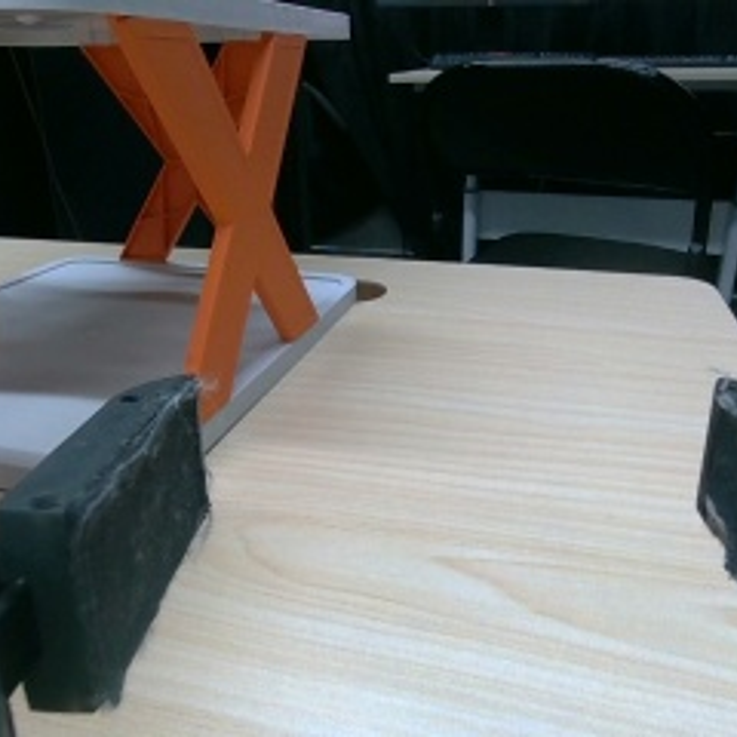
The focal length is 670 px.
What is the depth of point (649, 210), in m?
1.771
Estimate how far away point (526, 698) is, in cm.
17.1
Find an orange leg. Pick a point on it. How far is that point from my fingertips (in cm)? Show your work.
Where the fingertips would meet: at (444, 406), depth ≈ 11.2 cm
Orange leg: at (228, 152), depth ≈ 26.8 cm
Forward = object depth - fingertip depth = 26.8 - 11.2 = 15.6 cm
Right of the fingertips ≈ -7.4 cm
Down from the fingertips ≈ -9.3 cm
Total distance = sqrt(forward^2 + right^2 + down^2) = sqrt(15.6^2 + (-7.4)^2 + (-9.3)^2) = 19.6 cm
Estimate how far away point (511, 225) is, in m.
1.997
